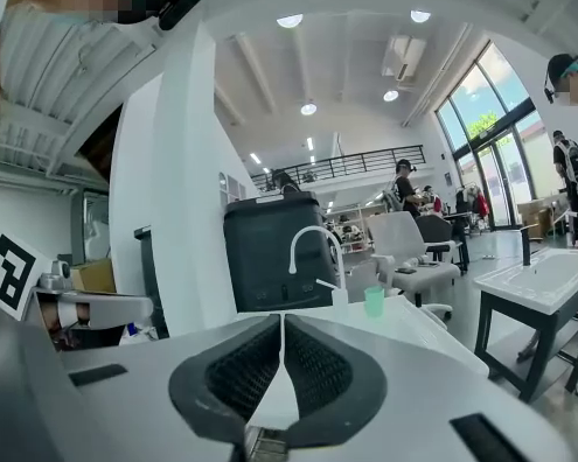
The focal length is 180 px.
What's the distance to the cup near (x=375, y=300) from the camera position?
A: 38 centimeters B: 26 centimeters C: 56 centimeters D: 17 centimeters
-> C
depth from camera for point (x=307, y=383)
A: 8 centimeters B: 4 centimeters
-> A
Tell me how far it is between point (x=239, y=86) and the cup near (x=375, y=300).
A: 608 centimeters B: 884 centimeters
-> A
Depth estimate for point (x=217, y=253), please.
A: 73 centimeters B: 51 centimeters C: 35 centimeters D: 25 centimeters
-> A
Tell me if point (x=371, y=98) is farther away than point (x=238, y=167).
A: No B: Yes
-> B
